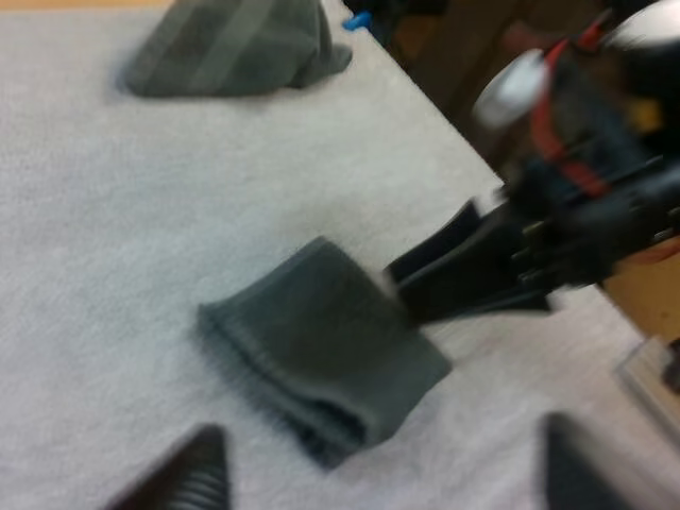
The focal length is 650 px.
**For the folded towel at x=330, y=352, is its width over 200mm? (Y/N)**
N.

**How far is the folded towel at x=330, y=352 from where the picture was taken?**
441mm.

